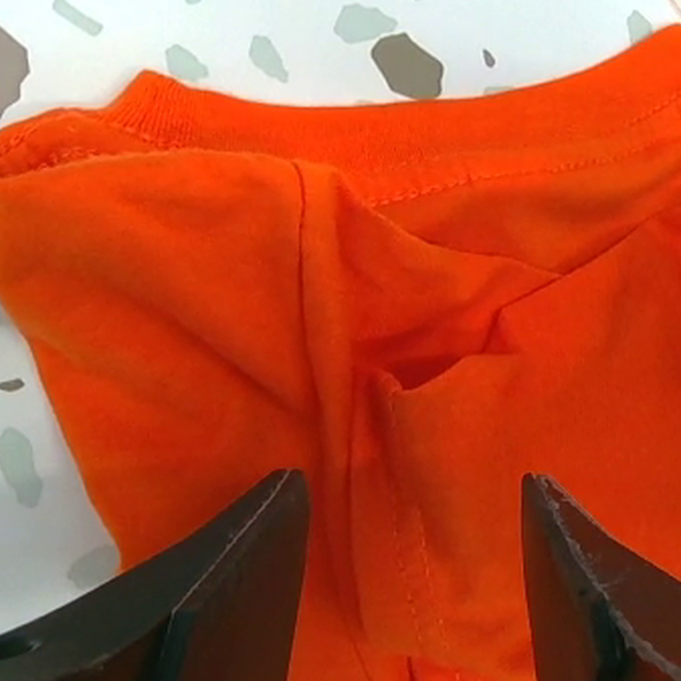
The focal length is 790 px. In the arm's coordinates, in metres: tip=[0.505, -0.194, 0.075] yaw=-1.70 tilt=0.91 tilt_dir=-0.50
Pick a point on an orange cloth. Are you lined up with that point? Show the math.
Orange cloth: at (417, 304)
Going straight down, the gripper lands at: (358, 463)
Gap right in the picture ≈ 0.018 m
Gap up in the picture ≈ 0.037 m
Picture right, in the arm's axes = (cos(yaw), sin(yaw)) = (cos(-1.70), sin(-1.70)) = (-0.129, -0.992)
Picture up, in the arm's axes = (-sin(yaw), cos(yaw)) = (0.992, -0.129)
Move = gap right × picture right + gap up × picture up = 0.018 × (-0.129, -0.992) + 0.037 × (0.992, -0.129) = (0.034, -0.023) m
Goal = tip + move = (0.505, -0.194) + (0.034, -0.023) = (0.539, -0.217) m
Distance to move = √(0.034² + (-0.023)²) = 0.041 m
Lined up (within 0.02 m)? 0.041 ≥ 0.02, so no
